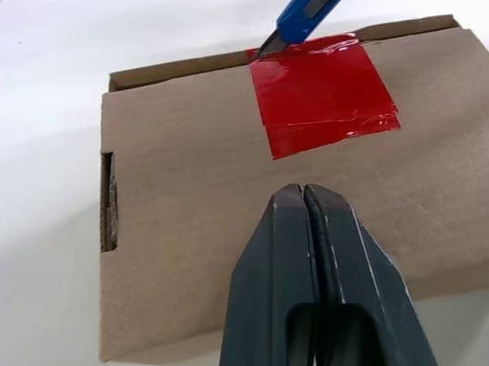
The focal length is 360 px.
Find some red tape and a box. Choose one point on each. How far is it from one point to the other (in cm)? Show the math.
Red tape: at (322, 93), depth: about 12.6 cm
Box: at (458, 191), depth: about 10.2 cm
Difference in the image plane: about 5.0 cm
Depth difference = 12.6 - 10.2 = 2.4 cm
Distance = sqrt(difference in the image plane^2 + depth difference^2) = sqrt(5.0^2 + 2.4^2) = 5.5 cm
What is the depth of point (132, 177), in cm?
11.0
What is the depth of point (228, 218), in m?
0.101
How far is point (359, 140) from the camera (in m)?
0.115
